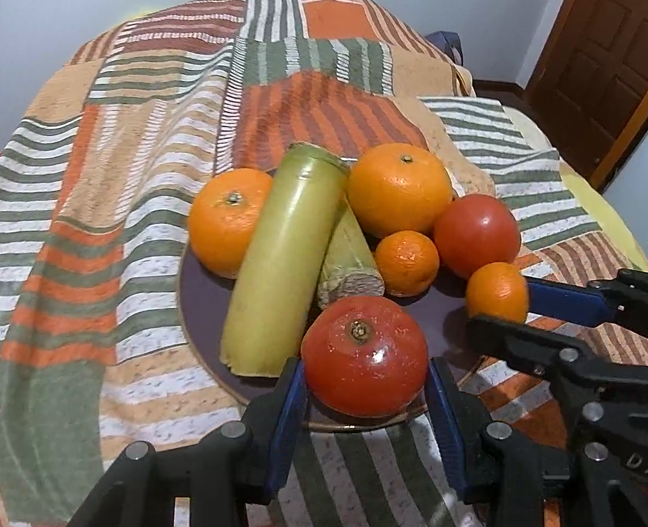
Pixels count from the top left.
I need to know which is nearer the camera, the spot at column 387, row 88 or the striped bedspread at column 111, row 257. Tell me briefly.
The striped bedspread at column 111, row 257 is closer.
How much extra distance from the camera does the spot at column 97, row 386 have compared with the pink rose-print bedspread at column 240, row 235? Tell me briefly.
The camera can't see the pink rose-print bedspread from here.
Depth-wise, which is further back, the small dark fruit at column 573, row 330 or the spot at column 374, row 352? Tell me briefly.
I can't see the small dark fruit here.
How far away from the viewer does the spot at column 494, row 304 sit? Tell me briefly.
It's 125 mm away.
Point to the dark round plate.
column 443, row 311
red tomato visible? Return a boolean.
true
